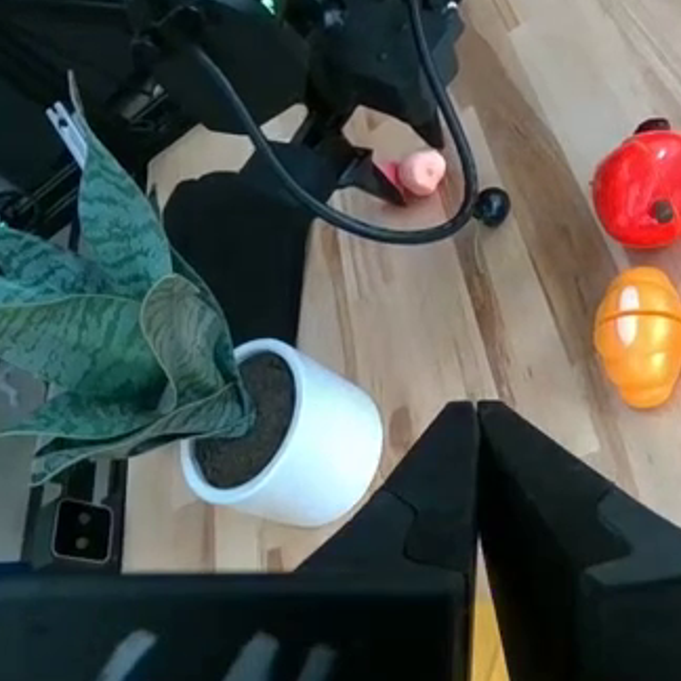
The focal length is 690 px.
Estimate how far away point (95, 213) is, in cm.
31.1
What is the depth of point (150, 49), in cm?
26.9
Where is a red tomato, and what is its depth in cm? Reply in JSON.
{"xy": [652, 186], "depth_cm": 34.0}
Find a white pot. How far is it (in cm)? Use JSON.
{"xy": [307, 488], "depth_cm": 37.7}
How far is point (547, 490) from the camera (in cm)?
7.4
